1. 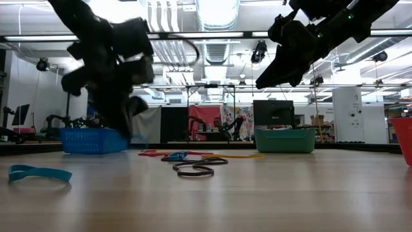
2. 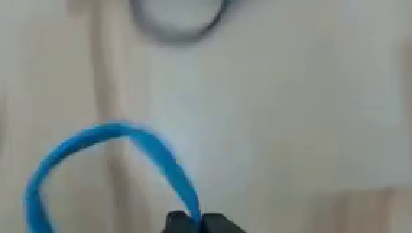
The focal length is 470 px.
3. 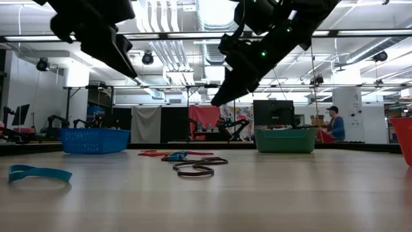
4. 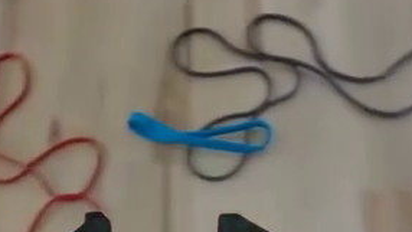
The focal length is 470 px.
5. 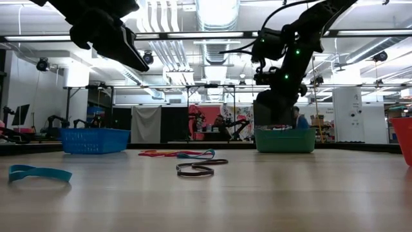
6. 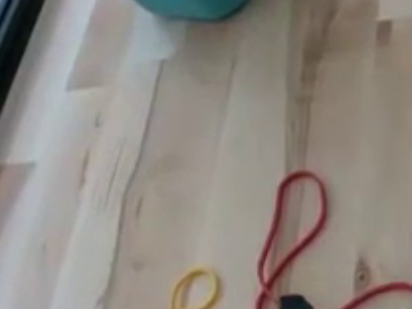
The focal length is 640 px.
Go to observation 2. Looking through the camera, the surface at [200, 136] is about 15 cm away.
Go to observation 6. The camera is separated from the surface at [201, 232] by 35 cm.
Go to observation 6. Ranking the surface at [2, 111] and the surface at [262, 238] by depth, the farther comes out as the surface at [2, 111].
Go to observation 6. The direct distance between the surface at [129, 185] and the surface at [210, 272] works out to 9 cm.
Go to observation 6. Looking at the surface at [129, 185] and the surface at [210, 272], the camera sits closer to the surface at [210, 272].
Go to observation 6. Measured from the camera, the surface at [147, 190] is 38 cm away.
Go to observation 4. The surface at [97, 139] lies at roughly 28 cm from the camera.
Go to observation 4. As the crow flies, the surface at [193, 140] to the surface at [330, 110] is 8 cm.
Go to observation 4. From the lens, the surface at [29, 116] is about 28 cm away.
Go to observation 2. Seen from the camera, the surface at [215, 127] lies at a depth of 15 cm.
